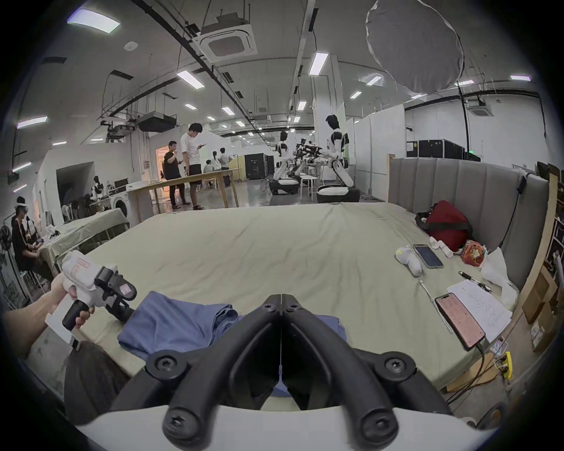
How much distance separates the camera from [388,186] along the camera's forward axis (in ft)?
3.533

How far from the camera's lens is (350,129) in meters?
3.611

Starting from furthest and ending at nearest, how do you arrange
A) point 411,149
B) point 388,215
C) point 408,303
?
1. point 411,149
2. point 388,215
3. point 408,303

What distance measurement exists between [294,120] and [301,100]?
4.283ft

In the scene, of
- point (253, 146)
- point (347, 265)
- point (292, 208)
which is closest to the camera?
point (347, 265)

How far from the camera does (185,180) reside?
72.48 inches

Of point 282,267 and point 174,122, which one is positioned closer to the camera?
point 282,267

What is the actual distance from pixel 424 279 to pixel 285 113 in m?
8.722

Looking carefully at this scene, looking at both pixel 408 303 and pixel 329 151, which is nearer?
pixel 408 303

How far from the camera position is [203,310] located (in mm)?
280

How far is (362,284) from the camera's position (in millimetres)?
366

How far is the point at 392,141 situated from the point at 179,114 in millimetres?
8323

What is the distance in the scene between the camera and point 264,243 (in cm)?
62.0

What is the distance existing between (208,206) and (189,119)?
5.782 metres

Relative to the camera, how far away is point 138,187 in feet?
6.087

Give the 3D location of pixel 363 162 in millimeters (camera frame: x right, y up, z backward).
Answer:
(1813, 1408, -3266)

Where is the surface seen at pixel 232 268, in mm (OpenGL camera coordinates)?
(-146, -126, -470)

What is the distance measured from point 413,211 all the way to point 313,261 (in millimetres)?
786

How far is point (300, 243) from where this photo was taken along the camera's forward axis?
1.960ft

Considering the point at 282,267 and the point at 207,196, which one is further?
the point at 207,196

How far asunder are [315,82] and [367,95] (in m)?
3.040

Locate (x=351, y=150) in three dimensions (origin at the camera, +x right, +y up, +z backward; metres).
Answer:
(1.788, 1.941, -3.787)

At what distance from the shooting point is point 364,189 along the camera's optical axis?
340.7 centimetres
